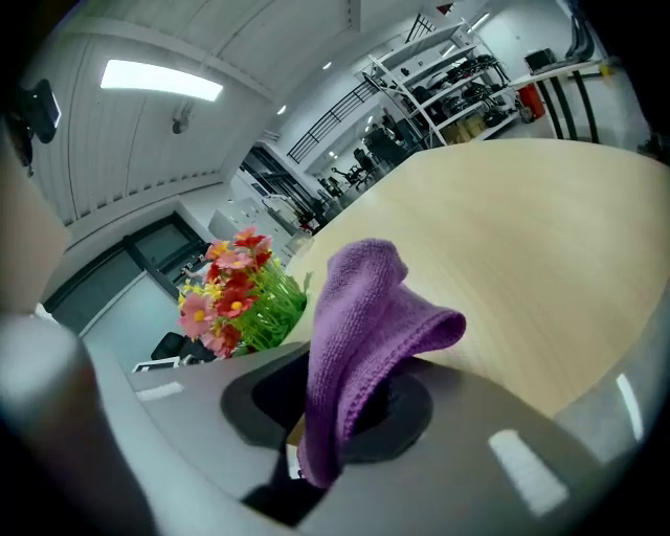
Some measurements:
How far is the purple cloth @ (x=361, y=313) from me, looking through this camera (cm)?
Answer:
7.8 cm
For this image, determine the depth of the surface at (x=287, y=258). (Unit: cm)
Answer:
263.4 cm
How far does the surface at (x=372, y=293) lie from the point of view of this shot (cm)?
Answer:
8.0 cm
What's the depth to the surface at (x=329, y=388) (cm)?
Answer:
7.4 cm
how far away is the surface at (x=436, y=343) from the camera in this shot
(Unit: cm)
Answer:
8.1 cm
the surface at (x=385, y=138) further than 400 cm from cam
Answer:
No
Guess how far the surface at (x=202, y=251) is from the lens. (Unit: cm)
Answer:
230.8 cm
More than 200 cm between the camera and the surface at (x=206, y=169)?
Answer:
Yes
